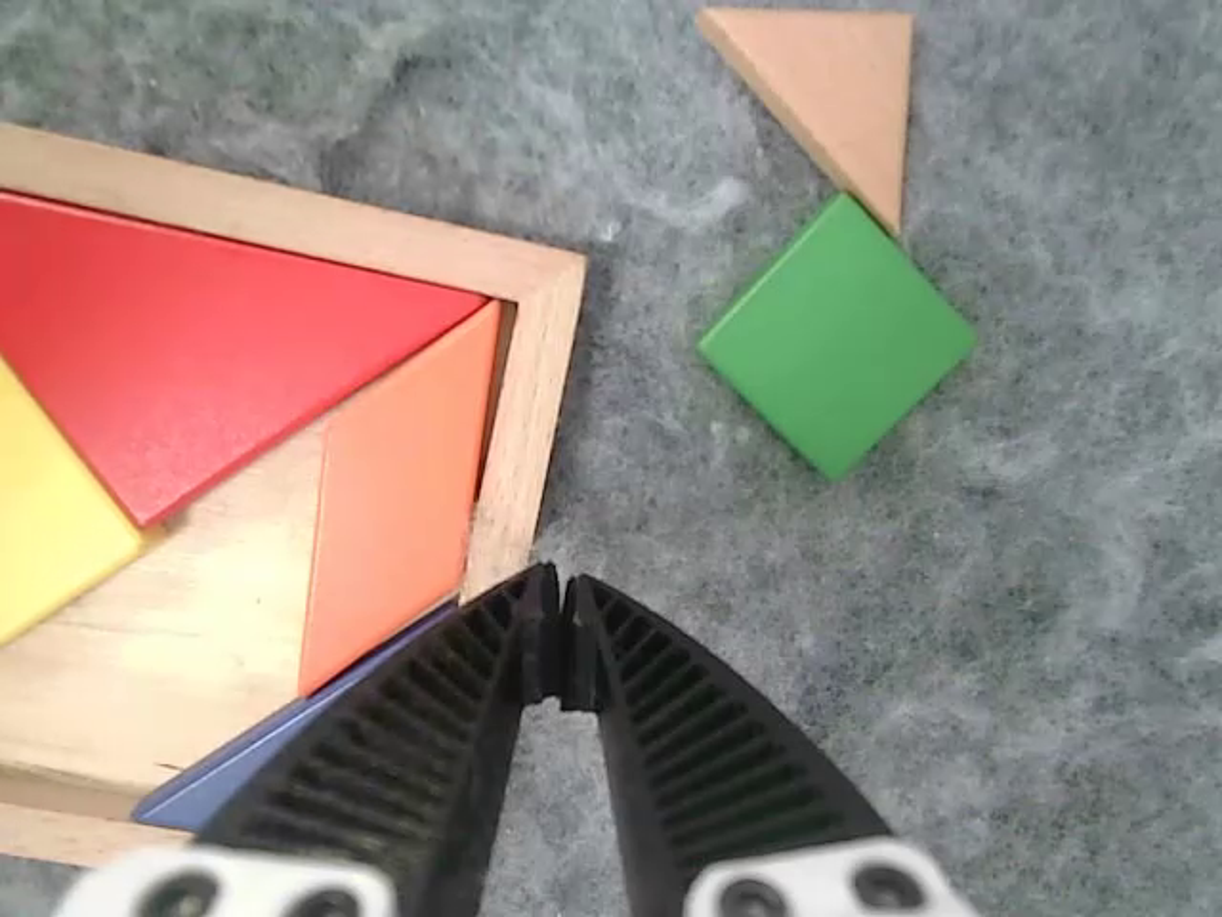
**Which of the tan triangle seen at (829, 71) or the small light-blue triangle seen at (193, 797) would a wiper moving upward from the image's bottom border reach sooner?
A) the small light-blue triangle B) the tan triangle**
A) the small light-blue triangle

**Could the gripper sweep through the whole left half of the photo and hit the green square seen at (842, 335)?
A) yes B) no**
B) no

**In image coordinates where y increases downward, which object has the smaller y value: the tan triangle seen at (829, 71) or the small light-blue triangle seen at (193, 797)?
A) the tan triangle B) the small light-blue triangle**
A) the tan triangle

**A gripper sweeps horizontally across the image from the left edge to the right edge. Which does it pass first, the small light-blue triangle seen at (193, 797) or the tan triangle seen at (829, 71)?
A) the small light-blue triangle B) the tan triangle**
A) the small light-blue triangle

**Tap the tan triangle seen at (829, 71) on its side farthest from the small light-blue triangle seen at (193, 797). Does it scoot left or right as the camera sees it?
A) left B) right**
A) left

